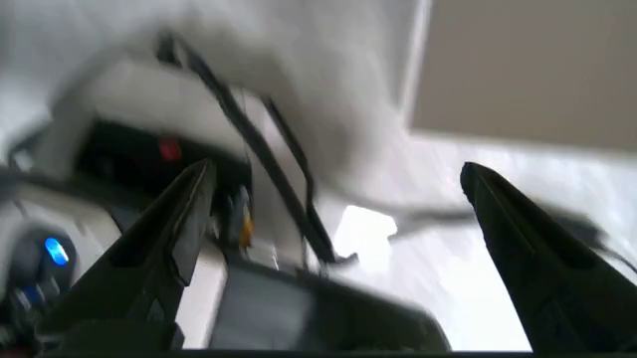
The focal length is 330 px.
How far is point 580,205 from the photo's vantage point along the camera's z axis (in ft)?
2.390

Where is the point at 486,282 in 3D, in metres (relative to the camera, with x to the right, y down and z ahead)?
(0.421, 0.261, 0.803)

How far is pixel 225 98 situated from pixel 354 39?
13.04 inches

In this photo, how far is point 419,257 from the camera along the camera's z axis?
79.6 centimetres

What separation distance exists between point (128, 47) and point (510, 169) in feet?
2.860

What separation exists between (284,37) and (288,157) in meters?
0.318

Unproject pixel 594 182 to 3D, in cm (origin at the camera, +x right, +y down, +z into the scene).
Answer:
(61.9, 1.0, 71.8)

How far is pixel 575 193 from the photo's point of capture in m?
0.733

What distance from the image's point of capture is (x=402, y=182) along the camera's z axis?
75.3cm

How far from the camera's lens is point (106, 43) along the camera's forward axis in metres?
0.706

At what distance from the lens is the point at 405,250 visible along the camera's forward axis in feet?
2.596

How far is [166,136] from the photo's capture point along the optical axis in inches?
19.99

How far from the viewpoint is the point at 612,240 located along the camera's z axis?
738mm

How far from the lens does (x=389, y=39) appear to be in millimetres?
666

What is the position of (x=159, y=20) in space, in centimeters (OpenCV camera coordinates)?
(-33.3, -33.5, 68.9)

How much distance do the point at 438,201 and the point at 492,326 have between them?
0.381 m

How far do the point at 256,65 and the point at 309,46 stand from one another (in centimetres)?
11.9

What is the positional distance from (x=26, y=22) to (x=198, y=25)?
388 millimetres
